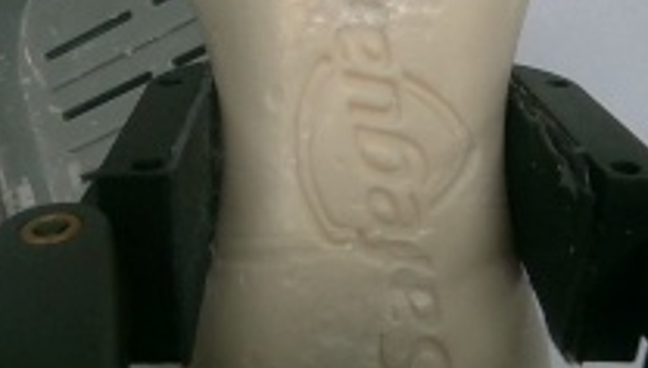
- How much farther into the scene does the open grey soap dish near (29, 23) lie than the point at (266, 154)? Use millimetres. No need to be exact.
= 77
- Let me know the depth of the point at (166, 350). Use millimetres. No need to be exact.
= 78
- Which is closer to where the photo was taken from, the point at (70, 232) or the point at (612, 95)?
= point at (70, 232)
